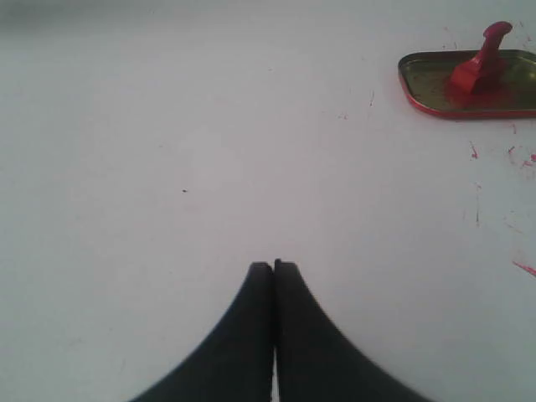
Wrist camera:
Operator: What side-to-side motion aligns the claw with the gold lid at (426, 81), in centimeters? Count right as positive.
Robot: 13.4
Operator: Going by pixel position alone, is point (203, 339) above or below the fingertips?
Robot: below
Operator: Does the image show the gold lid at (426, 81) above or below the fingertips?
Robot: above
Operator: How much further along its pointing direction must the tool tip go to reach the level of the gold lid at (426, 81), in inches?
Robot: 10.2
